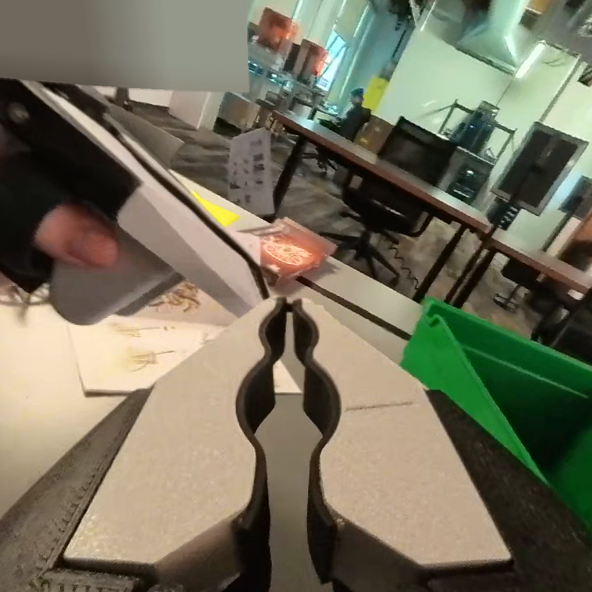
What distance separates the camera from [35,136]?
140 mm

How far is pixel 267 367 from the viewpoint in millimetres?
103

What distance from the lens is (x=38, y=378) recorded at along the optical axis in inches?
10.39

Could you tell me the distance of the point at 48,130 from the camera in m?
0.139

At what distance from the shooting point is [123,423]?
85 millimetres

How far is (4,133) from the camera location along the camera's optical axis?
154 mm

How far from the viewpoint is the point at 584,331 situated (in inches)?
75.13

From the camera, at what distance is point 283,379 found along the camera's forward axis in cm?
37.3

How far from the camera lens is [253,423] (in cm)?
10.0

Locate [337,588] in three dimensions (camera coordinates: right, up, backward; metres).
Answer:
(0.021, -0.149, -0.220)
